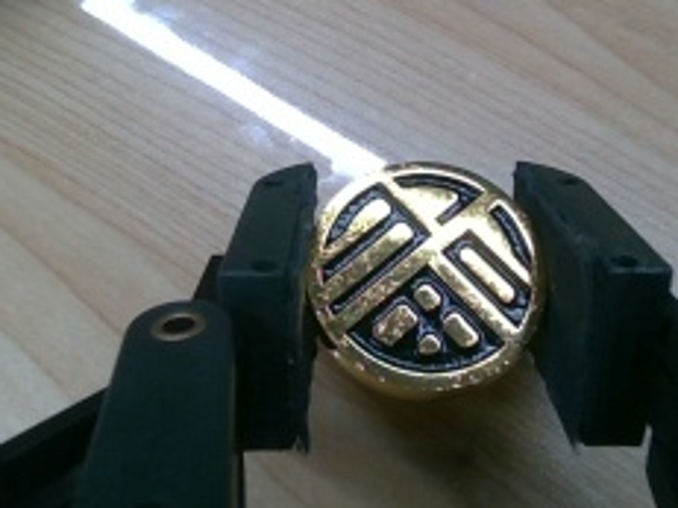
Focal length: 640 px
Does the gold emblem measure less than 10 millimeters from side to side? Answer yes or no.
no
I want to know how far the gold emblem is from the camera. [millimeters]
76
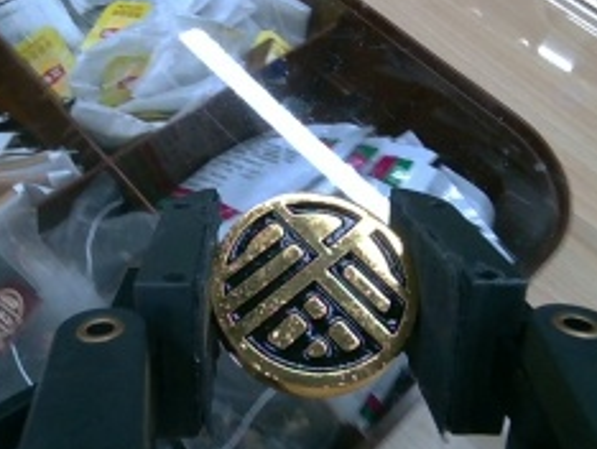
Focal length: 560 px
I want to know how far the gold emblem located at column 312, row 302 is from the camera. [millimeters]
83
